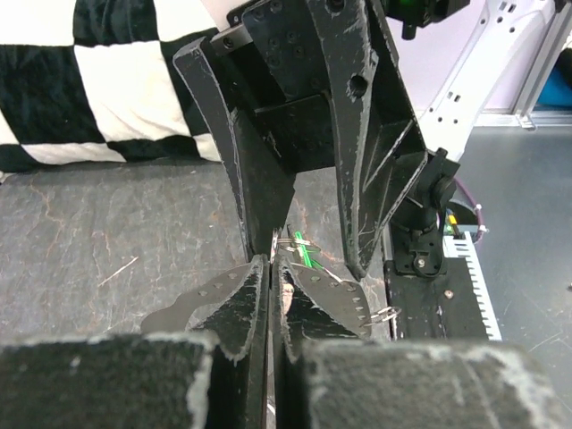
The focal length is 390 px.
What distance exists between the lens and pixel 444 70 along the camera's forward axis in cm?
74.9

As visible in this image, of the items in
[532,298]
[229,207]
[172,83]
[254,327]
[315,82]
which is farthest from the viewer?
[229,207]

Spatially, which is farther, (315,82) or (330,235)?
(330,235)

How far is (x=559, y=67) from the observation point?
718 millimetres

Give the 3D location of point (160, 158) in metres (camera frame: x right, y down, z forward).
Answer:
(-0.232, -0.103, 0.706)

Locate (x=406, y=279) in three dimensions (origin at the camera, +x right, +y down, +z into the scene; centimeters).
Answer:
(16.5, 8.9, 53.6)

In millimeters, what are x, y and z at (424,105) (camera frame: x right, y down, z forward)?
(286, -224, 805)

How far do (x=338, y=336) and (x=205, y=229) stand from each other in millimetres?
558

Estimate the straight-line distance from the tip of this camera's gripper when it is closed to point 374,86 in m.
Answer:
0.096

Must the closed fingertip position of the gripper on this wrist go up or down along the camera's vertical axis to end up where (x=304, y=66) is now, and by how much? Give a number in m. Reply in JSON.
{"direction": "up", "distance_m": 0.091}

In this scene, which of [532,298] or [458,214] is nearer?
[532,298]

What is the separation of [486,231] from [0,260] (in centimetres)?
75.3

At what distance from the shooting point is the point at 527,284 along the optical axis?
51.9cm

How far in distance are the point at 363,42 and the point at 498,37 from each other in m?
0.371

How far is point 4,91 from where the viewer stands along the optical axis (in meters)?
0.591

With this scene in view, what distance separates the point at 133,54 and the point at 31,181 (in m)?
0.350

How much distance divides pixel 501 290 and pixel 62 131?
2.312ft

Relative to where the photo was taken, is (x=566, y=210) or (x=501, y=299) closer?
(x=501, y=299)

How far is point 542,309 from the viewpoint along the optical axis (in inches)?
19.45

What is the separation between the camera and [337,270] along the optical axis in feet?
1.791

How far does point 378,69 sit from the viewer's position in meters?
0.172

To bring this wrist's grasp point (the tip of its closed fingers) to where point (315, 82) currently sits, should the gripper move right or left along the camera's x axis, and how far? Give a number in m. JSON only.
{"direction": "right", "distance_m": 0.020}

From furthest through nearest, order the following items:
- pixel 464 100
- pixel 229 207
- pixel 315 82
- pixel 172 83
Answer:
pixel 229 207
pixel 172 83
pixel 464 100
pixel 315 82

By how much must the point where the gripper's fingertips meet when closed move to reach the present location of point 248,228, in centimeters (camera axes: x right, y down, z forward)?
(-1.3, -1.2, 4.6)

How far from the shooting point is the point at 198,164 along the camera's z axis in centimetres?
72.6

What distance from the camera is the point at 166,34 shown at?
1.808ft

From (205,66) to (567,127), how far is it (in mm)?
801
